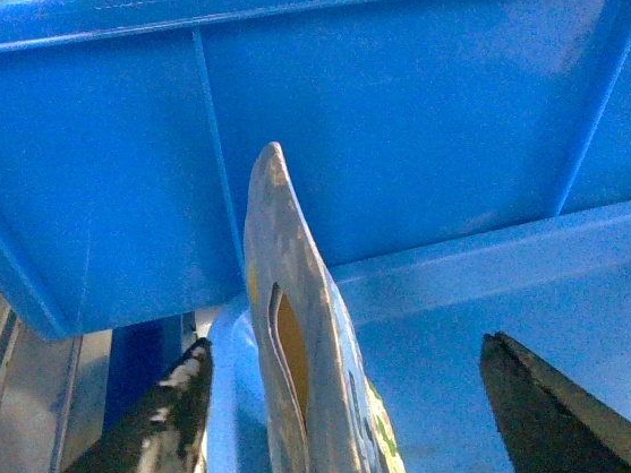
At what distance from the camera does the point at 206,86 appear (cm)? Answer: The camera is 17.1 cm from the point at 206,86.
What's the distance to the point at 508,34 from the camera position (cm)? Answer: Approximately 19.6 cm.
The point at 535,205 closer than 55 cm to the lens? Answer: Yep
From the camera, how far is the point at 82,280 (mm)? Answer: 218 mm, roughly.
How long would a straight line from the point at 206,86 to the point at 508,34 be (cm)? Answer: Approximately 12.8 cm.
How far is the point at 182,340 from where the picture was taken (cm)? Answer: It's 27.3 cm away.
